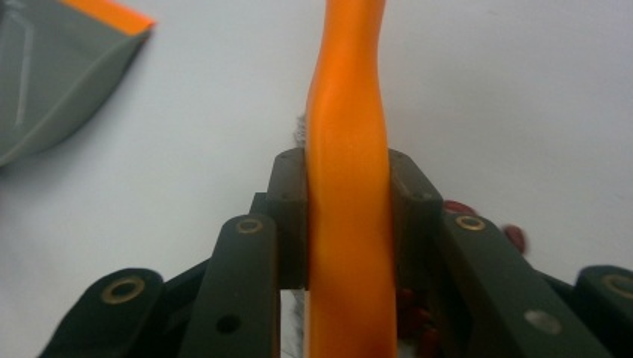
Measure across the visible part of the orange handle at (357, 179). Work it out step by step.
Real span ≈ 2.1 cm
Opposite edges: (308, 179), (388, 179)
Span in the image = 388 - 308 = 80 px
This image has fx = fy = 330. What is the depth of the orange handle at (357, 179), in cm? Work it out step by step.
Depth = focal length · real span / span in the image = 330 · 2.1 / 80 = 8.7 cm
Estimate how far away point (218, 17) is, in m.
0.19
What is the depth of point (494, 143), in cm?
13.0
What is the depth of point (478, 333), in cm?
5.4
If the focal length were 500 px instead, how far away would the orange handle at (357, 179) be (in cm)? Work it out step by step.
Depth = focal length · real span / span in the image = 500 · 2.1 / 80 = 13.1 cm
